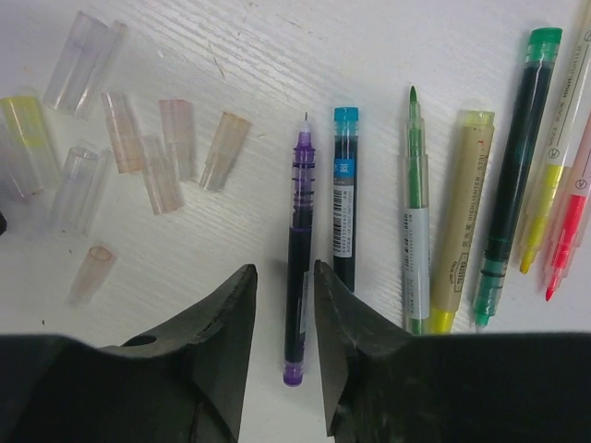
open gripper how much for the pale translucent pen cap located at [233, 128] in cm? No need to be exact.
~1 centimeter

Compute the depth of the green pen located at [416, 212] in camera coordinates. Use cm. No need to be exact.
~15 centimeters

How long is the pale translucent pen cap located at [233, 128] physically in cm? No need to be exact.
~3 centimeters

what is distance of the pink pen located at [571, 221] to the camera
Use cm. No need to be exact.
~14 centimeters

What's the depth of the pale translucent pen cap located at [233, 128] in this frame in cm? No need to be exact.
~15 centimeters

